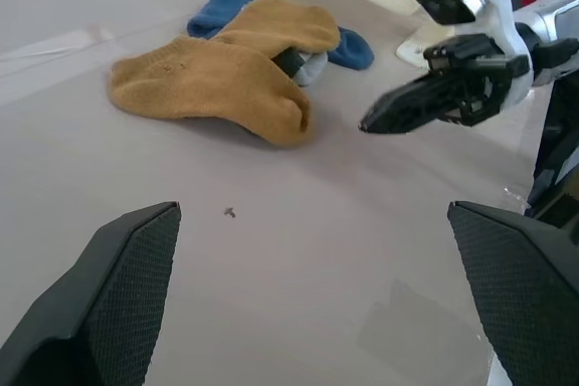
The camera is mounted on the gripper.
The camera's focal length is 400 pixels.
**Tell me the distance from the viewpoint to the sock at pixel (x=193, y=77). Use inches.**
12.5 in

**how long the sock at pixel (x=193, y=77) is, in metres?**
0.166 m

